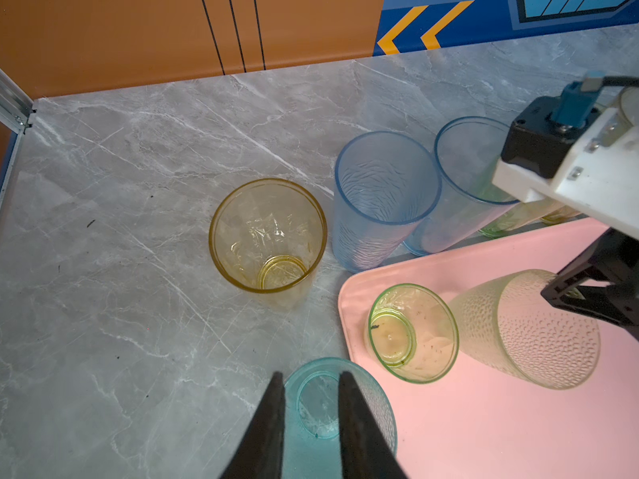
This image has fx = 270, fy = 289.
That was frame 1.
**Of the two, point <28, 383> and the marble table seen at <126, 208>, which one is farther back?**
The marble table seen at <126, 208>.

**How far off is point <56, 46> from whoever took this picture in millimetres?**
382 millimetres.

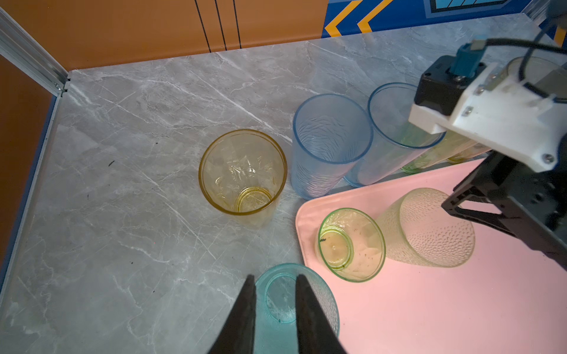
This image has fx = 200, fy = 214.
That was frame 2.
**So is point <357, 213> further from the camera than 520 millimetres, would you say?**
No.

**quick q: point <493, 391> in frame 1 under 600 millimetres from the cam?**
Yes.

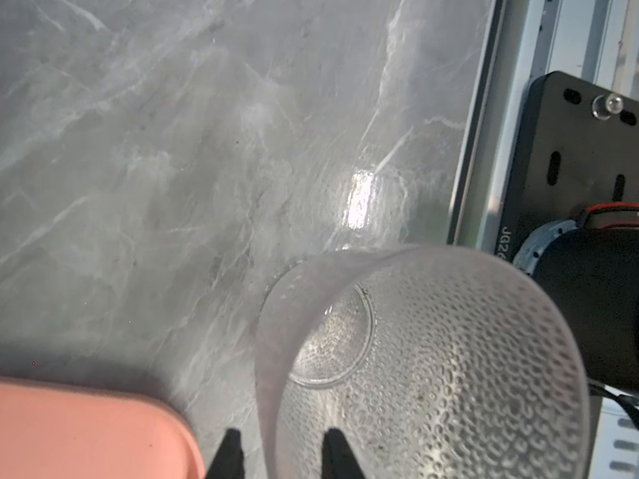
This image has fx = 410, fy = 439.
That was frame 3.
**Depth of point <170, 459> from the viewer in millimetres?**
169 millimetres.

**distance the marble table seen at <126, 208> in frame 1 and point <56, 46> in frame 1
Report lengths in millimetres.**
268 millimetres.

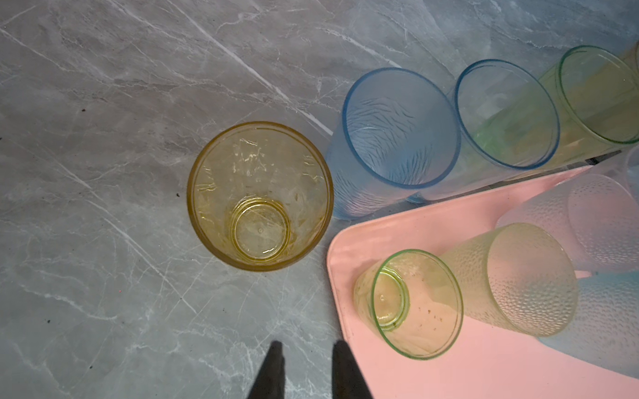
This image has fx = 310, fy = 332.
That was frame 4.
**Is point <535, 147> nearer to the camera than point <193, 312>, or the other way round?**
Point <535, 147>.

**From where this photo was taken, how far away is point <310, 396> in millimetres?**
284 millimetres.

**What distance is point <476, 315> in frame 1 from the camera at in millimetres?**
223 millimetres.

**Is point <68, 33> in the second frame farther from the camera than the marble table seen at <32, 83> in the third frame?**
Yes.

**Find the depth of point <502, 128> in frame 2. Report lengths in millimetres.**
133 millimetres.

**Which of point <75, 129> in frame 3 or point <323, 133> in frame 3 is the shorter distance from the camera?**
Point <75, 129> in frame 3.

